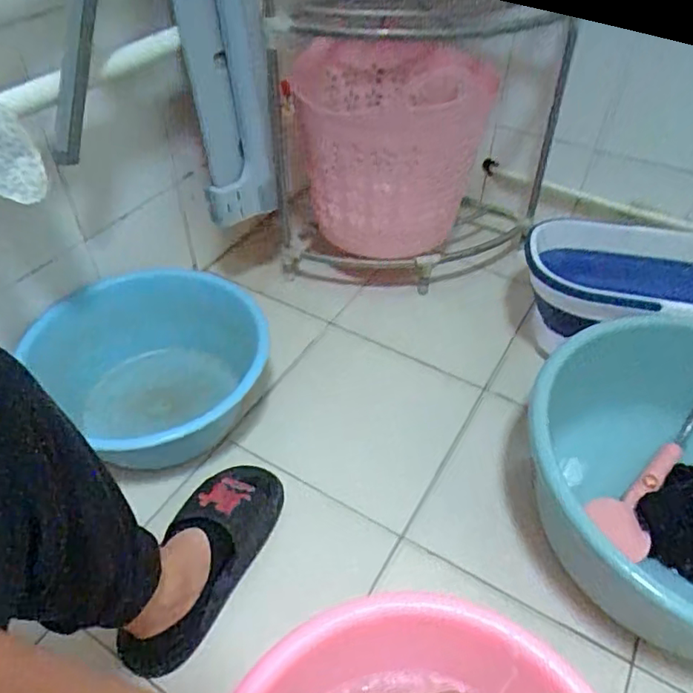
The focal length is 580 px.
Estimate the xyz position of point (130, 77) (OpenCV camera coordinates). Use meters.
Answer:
(-0.310, -0.387, 0.832)

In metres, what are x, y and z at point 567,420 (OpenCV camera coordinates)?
(0.335, 0.112, 0.878)

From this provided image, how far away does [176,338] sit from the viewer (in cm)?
98.4

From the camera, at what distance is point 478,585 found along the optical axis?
72.0 centimetres

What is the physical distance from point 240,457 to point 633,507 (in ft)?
1.772

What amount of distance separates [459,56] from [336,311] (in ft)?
1.599

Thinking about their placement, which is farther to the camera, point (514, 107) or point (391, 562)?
point (514, 107)

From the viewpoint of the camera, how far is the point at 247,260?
1317mm

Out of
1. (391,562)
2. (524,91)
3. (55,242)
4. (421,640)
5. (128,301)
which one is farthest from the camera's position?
(524,91)

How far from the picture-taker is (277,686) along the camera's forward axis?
538 millimetres

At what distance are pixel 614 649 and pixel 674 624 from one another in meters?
0.077

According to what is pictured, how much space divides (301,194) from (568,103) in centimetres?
49.5

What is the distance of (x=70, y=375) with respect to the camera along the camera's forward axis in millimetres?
936

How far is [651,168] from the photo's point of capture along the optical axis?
3.392 feet

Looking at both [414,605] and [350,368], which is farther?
[350,368]

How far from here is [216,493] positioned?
2.384ft

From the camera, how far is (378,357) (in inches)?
38.19

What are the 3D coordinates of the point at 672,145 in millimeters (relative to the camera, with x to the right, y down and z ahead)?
(562, -347, 998)

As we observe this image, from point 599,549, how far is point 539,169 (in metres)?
0.737

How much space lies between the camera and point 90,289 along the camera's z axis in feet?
2.999

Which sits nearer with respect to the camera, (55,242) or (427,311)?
(55,242)

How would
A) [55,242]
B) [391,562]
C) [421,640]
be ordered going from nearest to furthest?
[421,640] → [391,562] → [55,242]

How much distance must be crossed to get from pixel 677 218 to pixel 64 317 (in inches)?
42.14
